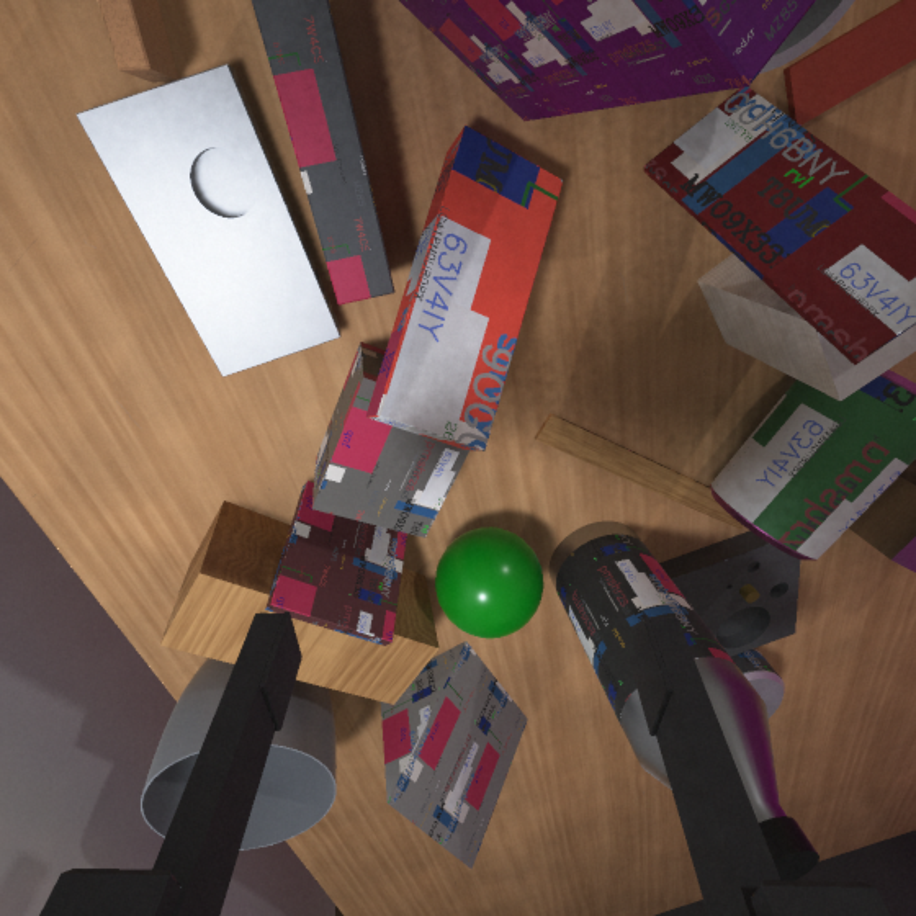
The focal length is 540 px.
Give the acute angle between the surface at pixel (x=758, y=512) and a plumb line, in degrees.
31°.
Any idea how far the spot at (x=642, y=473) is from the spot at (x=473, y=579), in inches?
5.3 inches.
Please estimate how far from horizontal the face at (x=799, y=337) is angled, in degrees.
90°.
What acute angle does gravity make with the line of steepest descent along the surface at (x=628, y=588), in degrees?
0°.
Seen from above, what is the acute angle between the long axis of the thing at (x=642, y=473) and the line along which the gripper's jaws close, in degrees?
29°.
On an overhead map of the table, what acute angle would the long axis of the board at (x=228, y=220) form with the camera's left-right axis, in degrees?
74°.
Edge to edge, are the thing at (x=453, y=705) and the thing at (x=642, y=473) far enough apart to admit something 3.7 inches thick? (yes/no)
Yes.
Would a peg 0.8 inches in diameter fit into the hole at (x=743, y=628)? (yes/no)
Yes.
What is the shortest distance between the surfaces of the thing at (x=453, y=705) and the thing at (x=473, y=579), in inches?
2.4 inches.
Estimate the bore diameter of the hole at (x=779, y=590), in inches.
0.6 inches.
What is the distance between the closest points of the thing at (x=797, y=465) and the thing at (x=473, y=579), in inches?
4.7 inches.
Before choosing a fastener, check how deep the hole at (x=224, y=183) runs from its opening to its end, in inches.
0.3 inches.
